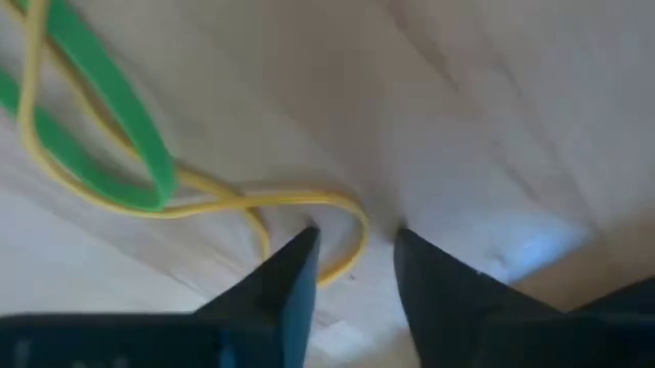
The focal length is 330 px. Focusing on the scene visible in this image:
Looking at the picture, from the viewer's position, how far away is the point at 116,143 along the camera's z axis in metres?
0.073

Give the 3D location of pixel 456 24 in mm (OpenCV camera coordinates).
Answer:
(26, -32, 66)

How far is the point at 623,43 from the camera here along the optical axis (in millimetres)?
70

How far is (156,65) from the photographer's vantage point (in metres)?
0.063

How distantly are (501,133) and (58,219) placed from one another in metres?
0.112

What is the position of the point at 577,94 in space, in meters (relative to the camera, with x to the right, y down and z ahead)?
(0.058, -0.021, 0.077)

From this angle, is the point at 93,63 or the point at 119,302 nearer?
the point at 93,63

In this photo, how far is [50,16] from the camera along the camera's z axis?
6.0cm

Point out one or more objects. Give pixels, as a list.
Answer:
- yellow band (306, 199)
- green band (136, 117)

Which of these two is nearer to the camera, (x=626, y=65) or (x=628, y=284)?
(x=626, y=65)

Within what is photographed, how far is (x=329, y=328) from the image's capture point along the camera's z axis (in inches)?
4.73

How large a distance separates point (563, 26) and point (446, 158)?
3.6 cm

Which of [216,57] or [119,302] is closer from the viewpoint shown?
[216,57]

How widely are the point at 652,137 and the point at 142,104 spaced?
0.123m

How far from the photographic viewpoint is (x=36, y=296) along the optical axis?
10.0 centimetres

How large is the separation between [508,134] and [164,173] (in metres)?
0.083

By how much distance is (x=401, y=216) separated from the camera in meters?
0.092

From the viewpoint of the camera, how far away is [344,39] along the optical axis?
0.064m
